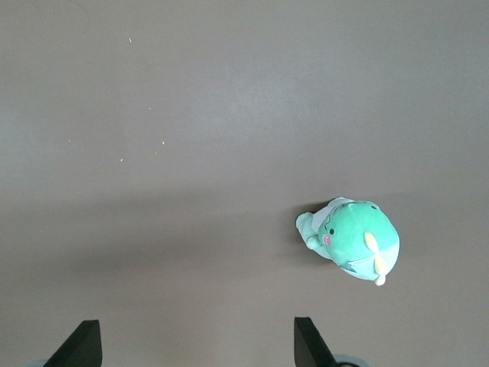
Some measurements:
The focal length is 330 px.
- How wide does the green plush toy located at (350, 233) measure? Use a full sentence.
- Measured across, the green plush toy located at (350, 233) comes to 3.8 inches.
